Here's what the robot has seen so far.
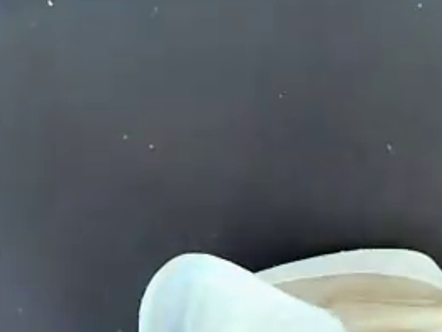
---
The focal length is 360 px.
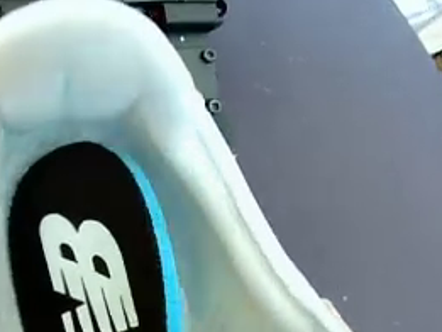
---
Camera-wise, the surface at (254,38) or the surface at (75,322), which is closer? The surface at (75,322)
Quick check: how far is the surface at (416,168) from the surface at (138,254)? 24.0 cm
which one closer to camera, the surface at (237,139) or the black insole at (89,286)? The black insole at (89,286)
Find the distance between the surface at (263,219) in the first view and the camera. 15.3 cm
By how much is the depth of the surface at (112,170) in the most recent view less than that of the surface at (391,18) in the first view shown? 5.0 cm
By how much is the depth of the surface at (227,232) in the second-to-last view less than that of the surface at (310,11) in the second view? 13.3 cm
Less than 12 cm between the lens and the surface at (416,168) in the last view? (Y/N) N
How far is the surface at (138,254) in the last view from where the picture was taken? 10.6 cm
